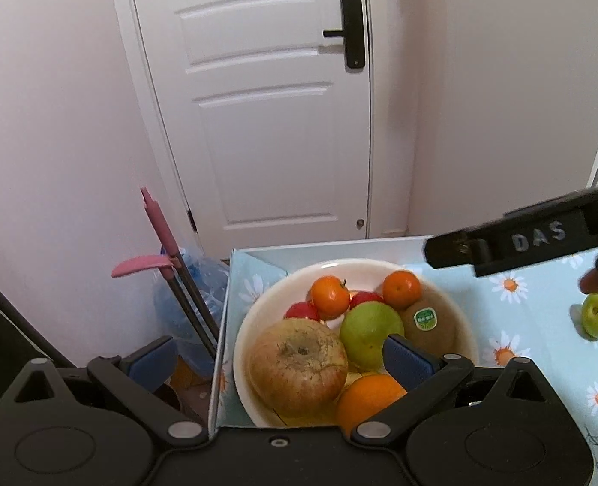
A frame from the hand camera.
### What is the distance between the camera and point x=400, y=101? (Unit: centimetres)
Roughly 105.3 cm.

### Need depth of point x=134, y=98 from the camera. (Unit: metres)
Roughly 0.945 m.

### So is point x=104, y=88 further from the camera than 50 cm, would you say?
Yes.

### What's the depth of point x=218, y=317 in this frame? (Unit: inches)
Roughly 30.7 in.

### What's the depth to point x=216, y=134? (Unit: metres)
Roughly 1.115 m.

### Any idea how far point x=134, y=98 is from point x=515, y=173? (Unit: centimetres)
Roughly 117.3 cm.

